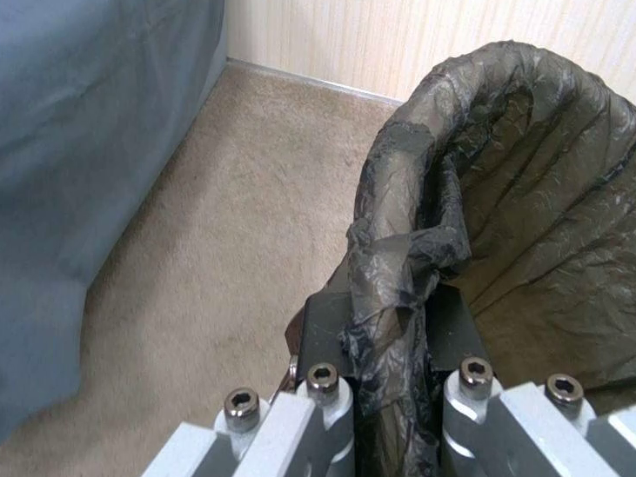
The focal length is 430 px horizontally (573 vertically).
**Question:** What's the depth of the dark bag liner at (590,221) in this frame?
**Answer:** 7.6 inches

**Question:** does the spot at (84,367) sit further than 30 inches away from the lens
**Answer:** no

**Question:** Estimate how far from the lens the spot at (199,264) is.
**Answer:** 24.3 inches

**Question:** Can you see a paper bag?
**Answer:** no

